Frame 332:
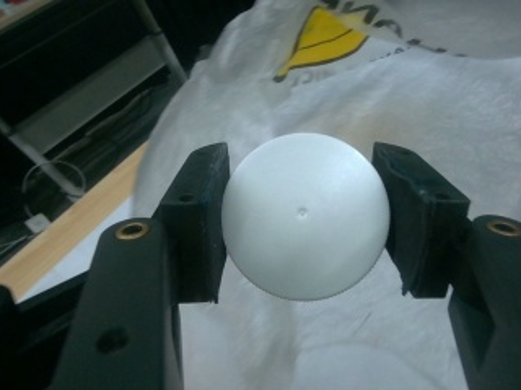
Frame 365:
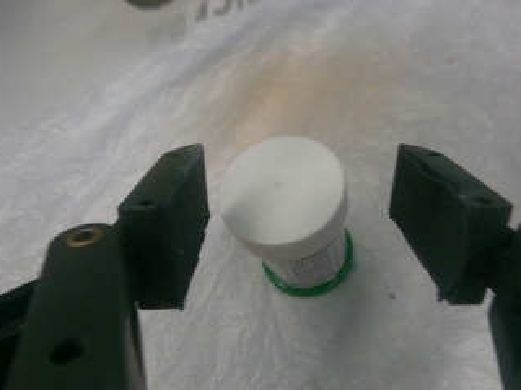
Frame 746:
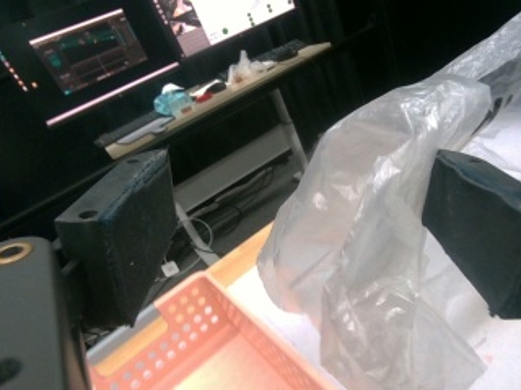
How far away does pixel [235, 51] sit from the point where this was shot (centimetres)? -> 171.3 centimeters
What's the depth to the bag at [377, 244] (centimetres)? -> 10.7 centimeters
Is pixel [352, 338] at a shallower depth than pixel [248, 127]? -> yep
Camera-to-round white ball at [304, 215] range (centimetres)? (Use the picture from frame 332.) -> 7.6 centimeters
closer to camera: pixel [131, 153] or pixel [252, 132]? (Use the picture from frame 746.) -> pixel [131, 153]
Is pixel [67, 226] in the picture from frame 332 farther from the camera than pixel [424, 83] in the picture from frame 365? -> yep
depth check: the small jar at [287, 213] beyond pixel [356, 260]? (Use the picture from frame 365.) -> nope
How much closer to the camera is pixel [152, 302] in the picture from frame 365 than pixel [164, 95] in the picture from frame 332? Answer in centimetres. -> 193.1 centimeters
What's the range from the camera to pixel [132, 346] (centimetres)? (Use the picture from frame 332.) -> 4.3 centimeters
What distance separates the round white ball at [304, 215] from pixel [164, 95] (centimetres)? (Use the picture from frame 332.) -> 209.2 centimeters
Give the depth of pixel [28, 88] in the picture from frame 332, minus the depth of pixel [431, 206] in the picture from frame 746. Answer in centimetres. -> 131.7 centimeters
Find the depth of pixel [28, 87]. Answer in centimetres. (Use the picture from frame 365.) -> 29.0 centimeters
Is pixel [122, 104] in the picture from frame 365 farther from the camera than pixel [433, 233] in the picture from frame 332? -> yep
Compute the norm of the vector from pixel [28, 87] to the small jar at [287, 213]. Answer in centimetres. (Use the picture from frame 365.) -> 28.2 centimeters
